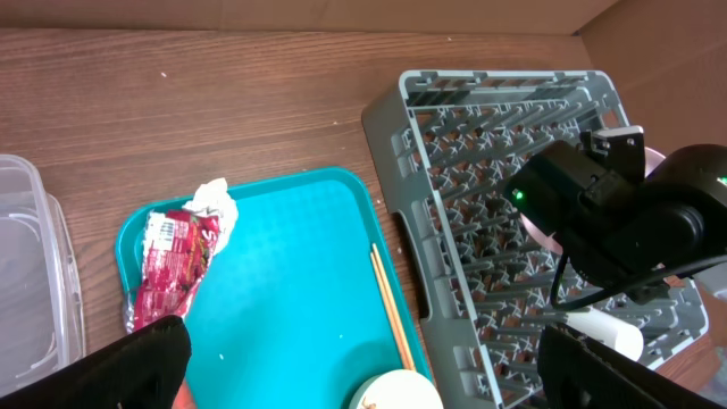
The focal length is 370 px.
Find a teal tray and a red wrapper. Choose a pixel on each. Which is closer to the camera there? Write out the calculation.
Teal tray: pixel (289, 327), depth ≈ 43.8 cm
Red wrapper: pixel (183, 236), depth ≈ 38.7 cm
Comparison: 38.7 < 43.8
Closer to the camera: red wrapper
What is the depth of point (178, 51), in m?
0.475
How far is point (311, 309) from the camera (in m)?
0.455
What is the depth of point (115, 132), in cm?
41.8
